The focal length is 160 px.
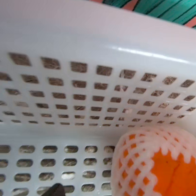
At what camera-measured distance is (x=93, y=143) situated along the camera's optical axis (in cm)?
14.9

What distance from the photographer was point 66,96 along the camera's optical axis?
0.10m

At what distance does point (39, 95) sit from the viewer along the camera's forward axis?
0.10m

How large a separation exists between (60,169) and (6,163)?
37mm

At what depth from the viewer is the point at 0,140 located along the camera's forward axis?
0.487ft

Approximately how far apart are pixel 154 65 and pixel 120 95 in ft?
0.09

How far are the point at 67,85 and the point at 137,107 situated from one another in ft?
0.14

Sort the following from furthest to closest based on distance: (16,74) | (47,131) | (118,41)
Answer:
(47,131), (16,74), (118,41)

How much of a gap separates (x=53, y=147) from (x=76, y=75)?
9.0 centimetres

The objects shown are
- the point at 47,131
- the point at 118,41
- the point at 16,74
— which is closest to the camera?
the point at 118,41

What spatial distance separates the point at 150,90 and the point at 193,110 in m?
0.04

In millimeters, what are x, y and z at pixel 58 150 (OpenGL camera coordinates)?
(-30, -40, -148)

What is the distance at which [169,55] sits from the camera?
62 millimetres

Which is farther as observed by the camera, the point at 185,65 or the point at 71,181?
the point at 71,181

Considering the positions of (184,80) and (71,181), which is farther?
(71,181)

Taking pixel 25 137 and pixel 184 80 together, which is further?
pixel 25 137

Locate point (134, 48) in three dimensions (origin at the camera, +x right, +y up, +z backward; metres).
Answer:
(0.014, 0.018, -0.062)

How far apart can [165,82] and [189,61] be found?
0.02m

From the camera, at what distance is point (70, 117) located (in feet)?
0.40

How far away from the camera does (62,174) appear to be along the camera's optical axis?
14.6 cm

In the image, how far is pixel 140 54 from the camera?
0.06 meters

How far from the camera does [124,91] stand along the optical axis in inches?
3.30

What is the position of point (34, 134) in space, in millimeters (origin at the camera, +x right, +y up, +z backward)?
(-47, -26, -148)
